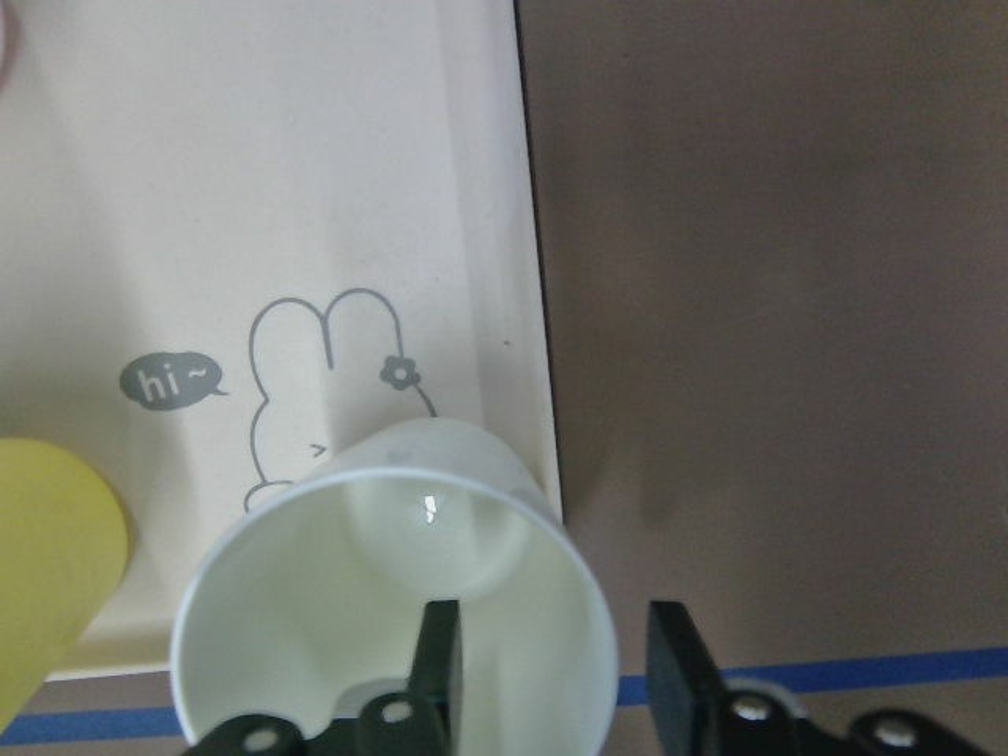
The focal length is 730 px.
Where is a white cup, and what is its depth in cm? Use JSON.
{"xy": [303, 610], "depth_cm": 17.5}
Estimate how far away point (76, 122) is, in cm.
18.8
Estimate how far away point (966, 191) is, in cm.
19.4
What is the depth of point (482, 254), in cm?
19.4
